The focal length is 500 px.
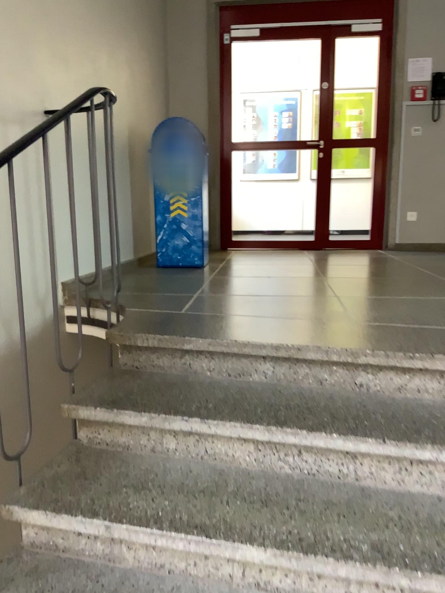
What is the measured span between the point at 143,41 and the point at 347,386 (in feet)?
11.7

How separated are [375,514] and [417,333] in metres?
0.74

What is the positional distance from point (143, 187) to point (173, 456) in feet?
8.51

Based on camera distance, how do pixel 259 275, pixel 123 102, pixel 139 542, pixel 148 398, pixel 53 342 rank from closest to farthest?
pixel 139 542 → pixel 148 398 → pixel 53 342 → pixel 259 275 → pixel 123 102

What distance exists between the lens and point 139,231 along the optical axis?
148 inches

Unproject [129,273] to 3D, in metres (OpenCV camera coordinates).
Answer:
(-0.62, -0.11, 3.33)

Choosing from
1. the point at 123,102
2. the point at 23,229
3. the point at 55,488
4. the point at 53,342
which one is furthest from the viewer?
the point at 123,102

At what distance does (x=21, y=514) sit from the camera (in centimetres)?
136

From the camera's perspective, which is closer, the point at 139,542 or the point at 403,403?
the point at 139,542

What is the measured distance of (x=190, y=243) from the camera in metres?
3.69

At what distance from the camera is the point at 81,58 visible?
2783 mm

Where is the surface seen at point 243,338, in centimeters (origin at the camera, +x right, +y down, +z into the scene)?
(8, 17, 178)

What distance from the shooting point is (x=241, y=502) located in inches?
53.0

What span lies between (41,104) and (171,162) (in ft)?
4.57

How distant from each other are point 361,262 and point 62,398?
234 cm

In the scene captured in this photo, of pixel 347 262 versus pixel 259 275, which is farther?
pixel 347 262

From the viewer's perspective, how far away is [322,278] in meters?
3.00

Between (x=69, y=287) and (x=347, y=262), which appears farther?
(x=347, y=262)

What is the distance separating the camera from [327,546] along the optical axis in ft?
3.85

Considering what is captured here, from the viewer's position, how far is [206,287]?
2.79 m

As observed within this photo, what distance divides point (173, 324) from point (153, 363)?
188 millimetres

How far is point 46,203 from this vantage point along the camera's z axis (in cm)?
153

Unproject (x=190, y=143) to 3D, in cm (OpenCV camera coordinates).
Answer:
(-23, -106, 361)
